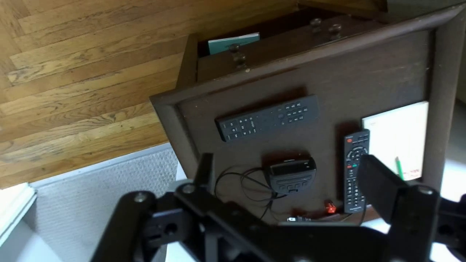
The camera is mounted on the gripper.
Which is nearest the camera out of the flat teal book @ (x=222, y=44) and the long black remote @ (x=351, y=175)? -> The long black remote is nearer.
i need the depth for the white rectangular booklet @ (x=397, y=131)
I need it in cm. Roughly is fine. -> Roughly 53 cm.
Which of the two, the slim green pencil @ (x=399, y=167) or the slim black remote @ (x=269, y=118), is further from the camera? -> The slim green pencil sits farther back.
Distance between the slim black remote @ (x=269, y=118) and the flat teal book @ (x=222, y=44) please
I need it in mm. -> About 458 mm, straight-line.
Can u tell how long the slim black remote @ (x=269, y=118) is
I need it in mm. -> Roughly 175 mm at its longest.
